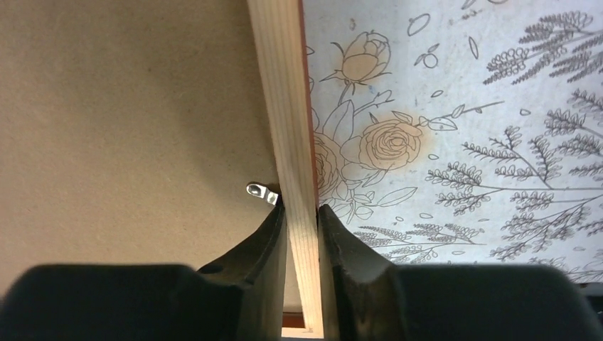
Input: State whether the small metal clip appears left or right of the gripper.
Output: Left
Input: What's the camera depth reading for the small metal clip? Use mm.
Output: About 147 mm
